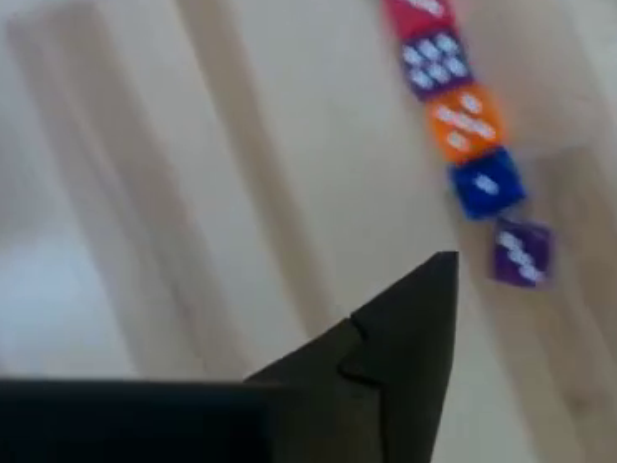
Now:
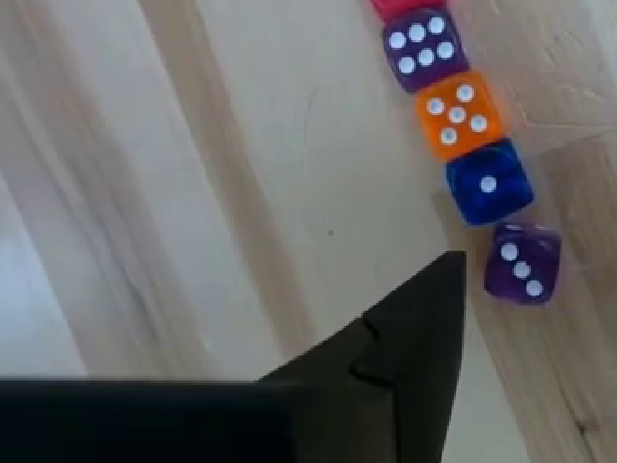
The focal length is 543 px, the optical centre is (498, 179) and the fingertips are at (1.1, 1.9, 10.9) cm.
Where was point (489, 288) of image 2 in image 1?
[489, 273]
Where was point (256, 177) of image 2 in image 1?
[286, 177]
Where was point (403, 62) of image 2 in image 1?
[417, 75]
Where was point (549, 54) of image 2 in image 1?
[544, 69]
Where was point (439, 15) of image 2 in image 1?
[449, 36]
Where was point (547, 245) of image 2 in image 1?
[541, 236]
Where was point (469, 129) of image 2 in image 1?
[474, 134]
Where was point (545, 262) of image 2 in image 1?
[540, 251]
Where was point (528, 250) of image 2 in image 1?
[524, 240]
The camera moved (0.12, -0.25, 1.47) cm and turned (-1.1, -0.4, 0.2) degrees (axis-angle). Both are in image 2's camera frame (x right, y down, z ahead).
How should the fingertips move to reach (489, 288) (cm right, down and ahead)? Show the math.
Match in image 1: (489, 273)
Lens distortion: small
Corrected for the turn = (489, 273) rotated by (1.1, 0.4, -0.2) degrees = (493, 262)
Parallax in y = 262 - 288 = -26 px
Pixels from centre = 262 - 179 = 83 px
Depth = (focal length * move down - pixels from centre * move ahead) / parallax = (543 * (-0.25) - 83 * 1.47) / (-26) = (-135.75 - 122.01) / (-26) = -257.76 / (-26) = 9.9 cm
Right of the camera = (x - centre x) * depth / focal length = (489 - 498) * 9.9 / 543 = -0.2 cm
Down from the camera = (y - centre y) * depth / focal length = (288 - 179) * 9.9 / 543 = 2.0 cm
From the fingertips = (right, down, depth) - fingertips = (-0.2, 2.0, 9.9) - (1.1, 1.9, 10.9) = (-1.3, 0.1, -1.0) cm
If I closed now, would that point be between the fingertips? yes
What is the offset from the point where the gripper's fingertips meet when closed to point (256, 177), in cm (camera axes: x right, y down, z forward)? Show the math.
Match in image 1: (286, 177)
Lens distortion: small
Corrected for the turn = (286, 177) rotated by (1.1, 0.4, -0.2) degrees = (290, 167)
Parallax in x = 290 - 256 = 34 px
Pixels from centre = 290 - 498 = -208 px
Depth = (focal length * move right - pixels from centre * move ahead) / parallax = (543 * 0.12 - (-208) * 1.47) / 34 = (65.16 - (-305.76)) / 34 = 370.92 / 34 = 10.9 cm
Right of the camera = (x - centre x) * depth / focal length = (256 - 498) * 10.9 / 543 = -4.9 cm
Down from the camera = (y - centre y) * depth / focal length = (177 - 179) * 10.9 / 543 = 0.0 cm
From the fingertips = (right, down, depth) - fingertips = (-4.9, 0.0, 10.9) - (1.1, 1.9, 10.9) = (-6.0, -1.9, 0.0) cm
If I closed now, would that point be between the fingertips? no
